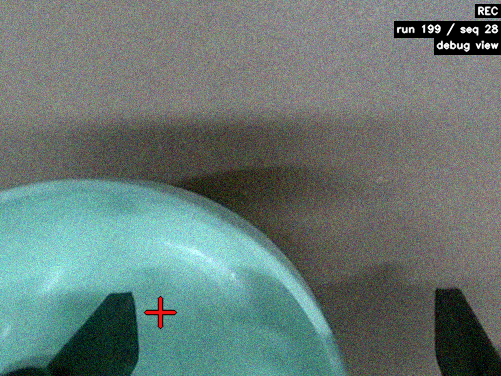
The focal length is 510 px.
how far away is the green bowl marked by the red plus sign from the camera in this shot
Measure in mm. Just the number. 167
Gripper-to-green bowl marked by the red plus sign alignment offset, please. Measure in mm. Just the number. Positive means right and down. -42, +5
